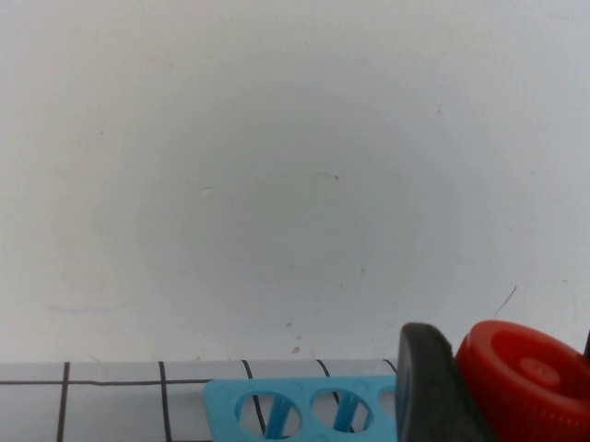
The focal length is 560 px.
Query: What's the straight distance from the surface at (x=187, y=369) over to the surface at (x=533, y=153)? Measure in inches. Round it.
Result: 9 in
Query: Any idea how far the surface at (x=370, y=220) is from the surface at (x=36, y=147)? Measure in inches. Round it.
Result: 7 in
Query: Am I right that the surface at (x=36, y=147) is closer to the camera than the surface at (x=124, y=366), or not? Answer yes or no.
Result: yes
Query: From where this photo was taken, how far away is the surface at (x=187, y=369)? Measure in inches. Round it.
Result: 13 in
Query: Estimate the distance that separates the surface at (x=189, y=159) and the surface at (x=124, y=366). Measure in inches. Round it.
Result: 5 in
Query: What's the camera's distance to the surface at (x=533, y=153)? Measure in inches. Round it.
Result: 13 in
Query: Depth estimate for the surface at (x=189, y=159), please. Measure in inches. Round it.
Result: 11 in
